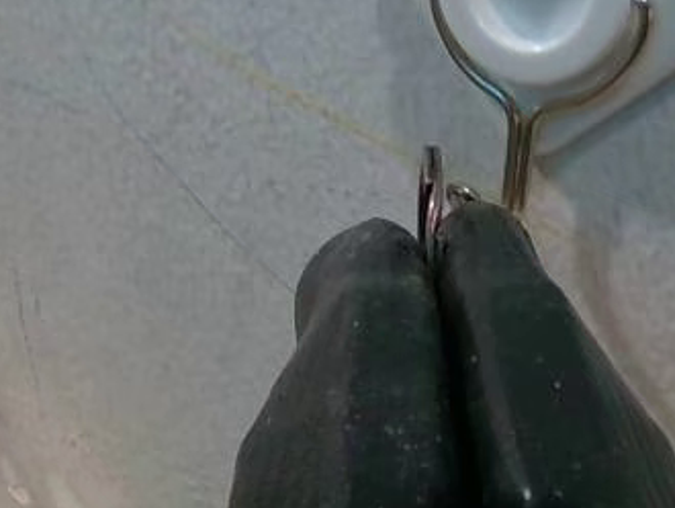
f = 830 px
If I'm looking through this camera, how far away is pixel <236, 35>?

That's 16.0 centimetres.

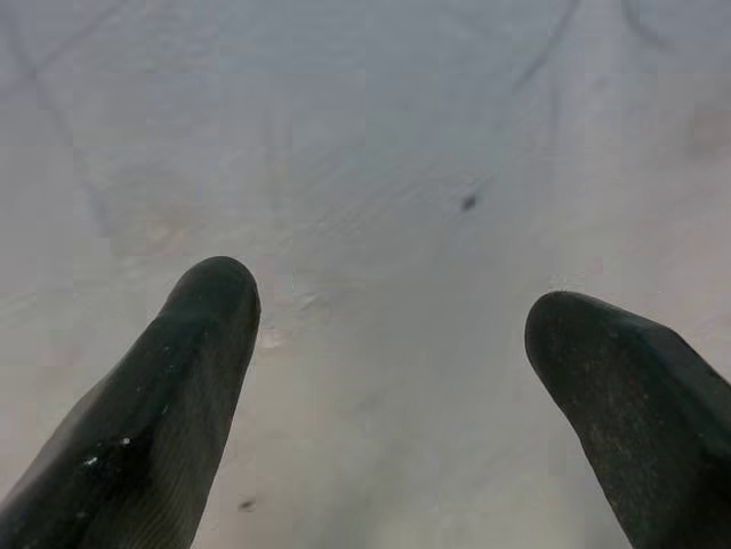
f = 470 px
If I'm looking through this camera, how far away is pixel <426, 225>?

That's 26.6 centimetres.

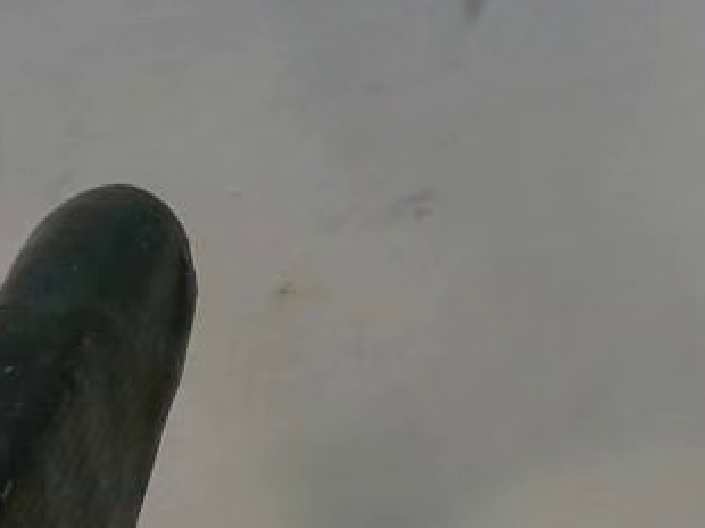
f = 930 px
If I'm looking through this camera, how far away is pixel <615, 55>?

That's 41.2 centimetres.

